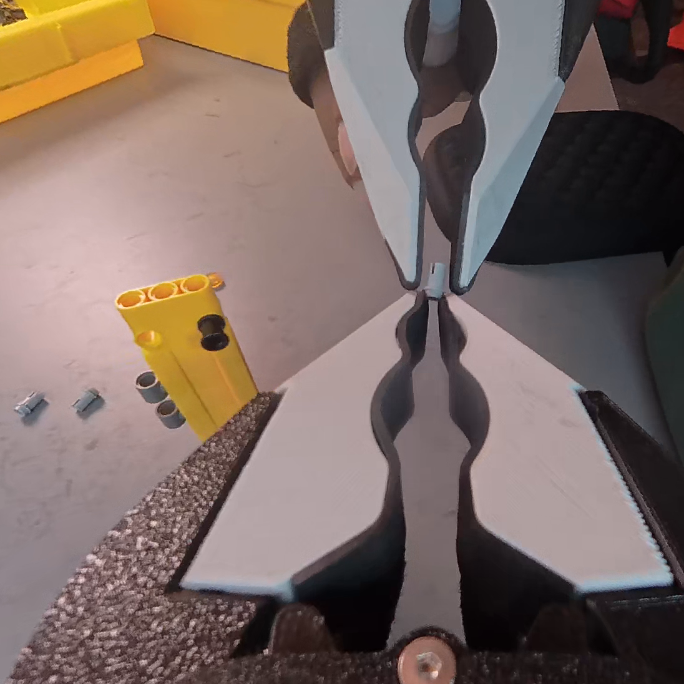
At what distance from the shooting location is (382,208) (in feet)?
0.455

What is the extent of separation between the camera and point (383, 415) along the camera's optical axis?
9.3cm

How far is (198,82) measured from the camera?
41.3 cm

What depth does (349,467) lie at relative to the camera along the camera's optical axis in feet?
0.268

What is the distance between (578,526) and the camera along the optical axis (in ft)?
0.214

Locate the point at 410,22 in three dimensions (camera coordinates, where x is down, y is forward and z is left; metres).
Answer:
(-0.085, 0.135, -0.020)

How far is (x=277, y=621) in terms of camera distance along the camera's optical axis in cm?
6.1

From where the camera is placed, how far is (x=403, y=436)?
20.8 cm

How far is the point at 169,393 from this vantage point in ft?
0.561

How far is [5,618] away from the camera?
18.6 cm
